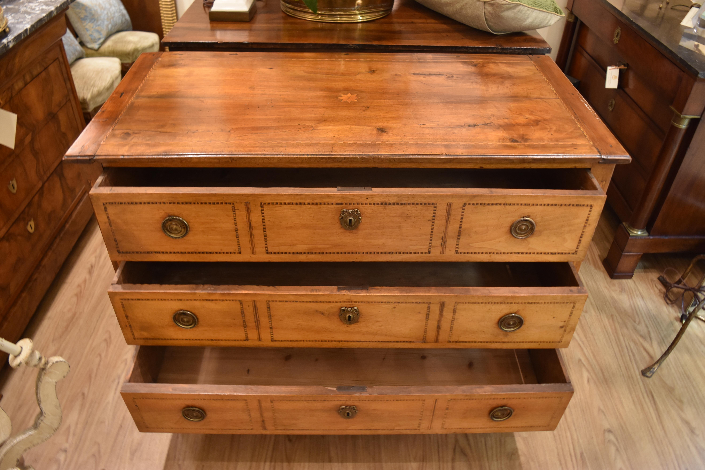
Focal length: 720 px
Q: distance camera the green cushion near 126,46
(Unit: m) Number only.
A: 4.06
